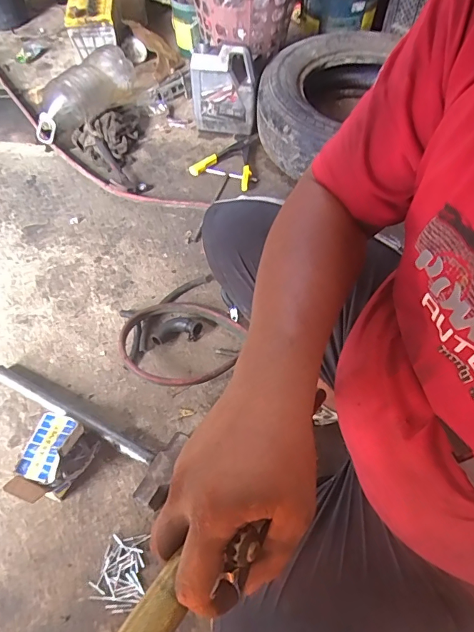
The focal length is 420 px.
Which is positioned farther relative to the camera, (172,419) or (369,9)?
(369,9)

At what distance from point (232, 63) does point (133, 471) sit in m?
1.24

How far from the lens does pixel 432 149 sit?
0.953 ft

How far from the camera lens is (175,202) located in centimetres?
125.3

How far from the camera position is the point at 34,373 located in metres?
0.95

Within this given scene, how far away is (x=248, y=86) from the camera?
136.6cm

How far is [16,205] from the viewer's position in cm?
122.7

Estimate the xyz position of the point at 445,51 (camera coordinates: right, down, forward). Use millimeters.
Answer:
(132, -169, 269)

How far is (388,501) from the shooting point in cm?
38.7

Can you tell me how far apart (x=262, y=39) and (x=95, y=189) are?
2.506 feet

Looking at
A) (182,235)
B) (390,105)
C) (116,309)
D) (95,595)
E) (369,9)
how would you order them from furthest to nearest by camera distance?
(369,9) > (182,235) > (116,309) > (95,595) > (390,105)

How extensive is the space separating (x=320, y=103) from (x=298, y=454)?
5.311 feet

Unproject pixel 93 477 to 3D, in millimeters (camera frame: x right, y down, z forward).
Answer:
(-285, 322, 840)

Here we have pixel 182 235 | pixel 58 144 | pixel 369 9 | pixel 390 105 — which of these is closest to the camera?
pixel 390 105

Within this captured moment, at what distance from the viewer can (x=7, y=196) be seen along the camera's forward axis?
1238 millimetres

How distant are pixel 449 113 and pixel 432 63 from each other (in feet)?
0.13

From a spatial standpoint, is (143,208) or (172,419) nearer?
(172,419)

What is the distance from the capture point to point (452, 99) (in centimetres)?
26.8

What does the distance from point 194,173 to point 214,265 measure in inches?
33.47

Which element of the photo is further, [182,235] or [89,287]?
[182,235]

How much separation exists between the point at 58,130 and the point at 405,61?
134.7cm

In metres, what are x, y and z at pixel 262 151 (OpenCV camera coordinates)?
(0.085, -0.553, 1.419)

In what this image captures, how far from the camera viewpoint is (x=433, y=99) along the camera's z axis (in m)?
0.28
